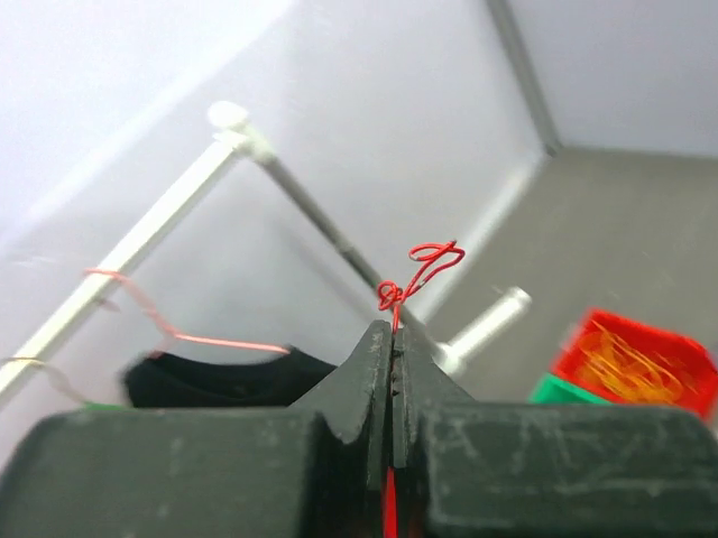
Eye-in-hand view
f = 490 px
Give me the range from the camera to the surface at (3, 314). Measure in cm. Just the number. 60.2
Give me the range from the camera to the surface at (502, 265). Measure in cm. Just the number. 94.4
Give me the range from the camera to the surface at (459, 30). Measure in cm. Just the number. 88.3
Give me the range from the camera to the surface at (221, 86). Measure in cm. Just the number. 67.9
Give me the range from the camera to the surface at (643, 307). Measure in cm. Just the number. 71.8
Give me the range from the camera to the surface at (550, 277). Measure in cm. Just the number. 85.6
